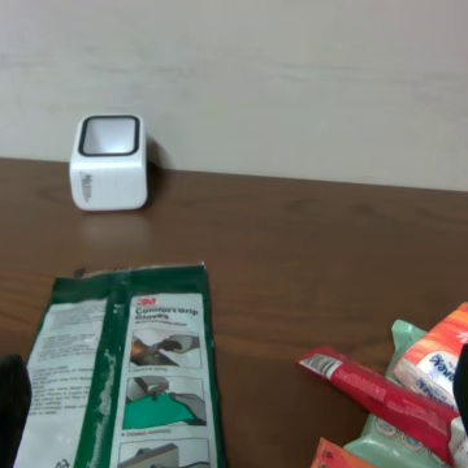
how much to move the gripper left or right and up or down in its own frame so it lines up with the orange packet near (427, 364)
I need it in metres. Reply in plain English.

In the gripper's own frame, pointing the fingers straight at the orange packet near (427, 364) calls for a shift of 0.116m to the right and 0.108m down.

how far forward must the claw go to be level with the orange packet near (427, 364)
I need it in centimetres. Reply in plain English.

Only counting the approach direction, the orange packet near (427, 364) is forward of the fingertip plane by 12.8cm.

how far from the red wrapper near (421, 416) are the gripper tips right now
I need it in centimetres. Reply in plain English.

The separation between the fingertips and the red wrapper near (421, 416) measures 19.6cm.

